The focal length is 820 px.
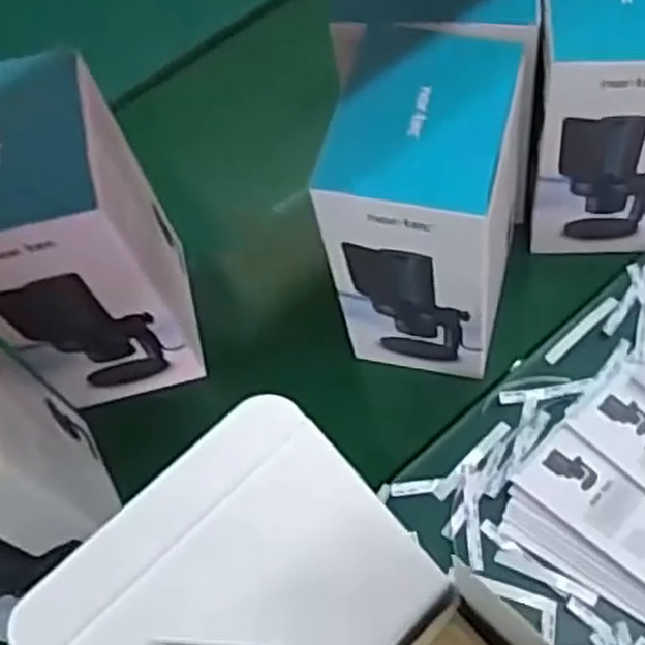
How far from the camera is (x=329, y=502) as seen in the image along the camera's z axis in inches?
14.65

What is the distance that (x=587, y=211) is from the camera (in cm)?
70.1

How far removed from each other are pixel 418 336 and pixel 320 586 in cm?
32.9

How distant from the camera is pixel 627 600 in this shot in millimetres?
579

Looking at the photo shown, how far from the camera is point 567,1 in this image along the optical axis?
586 millimetres

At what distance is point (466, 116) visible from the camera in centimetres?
55.0

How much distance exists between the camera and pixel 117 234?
58.9 centimetres

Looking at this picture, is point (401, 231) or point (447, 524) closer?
point (401, 231)

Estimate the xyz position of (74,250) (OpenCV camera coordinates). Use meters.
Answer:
(-0.159, -0.045, 0.592)

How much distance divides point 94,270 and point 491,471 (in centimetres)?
33.2

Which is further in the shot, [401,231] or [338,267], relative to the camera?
[338,267]

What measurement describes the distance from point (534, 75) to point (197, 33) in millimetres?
546

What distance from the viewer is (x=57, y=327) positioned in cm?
65.6

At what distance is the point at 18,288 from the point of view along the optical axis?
0.609m

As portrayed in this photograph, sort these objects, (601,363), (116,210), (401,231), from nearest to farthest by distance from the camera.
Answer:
(401,231)
(116,210)
(601,363)

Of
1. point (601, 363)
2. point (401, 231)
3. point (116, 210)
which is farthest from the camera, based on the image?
point (601, 363)

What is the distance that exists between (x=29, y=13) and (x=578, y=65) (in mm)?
691

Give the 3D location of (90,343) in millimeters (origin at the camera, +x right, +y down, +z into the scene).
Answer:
(-175, 19, 682)

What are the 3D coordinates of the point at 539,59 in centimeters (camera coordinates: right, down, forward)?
(16.4, -19.6, 61.9)

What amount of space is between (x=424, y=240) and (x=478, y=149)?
2.67 inches

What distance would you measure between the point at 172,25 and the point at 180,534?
82.3 cm

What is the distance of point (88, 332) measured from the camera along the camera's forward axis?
67.2 centimetres
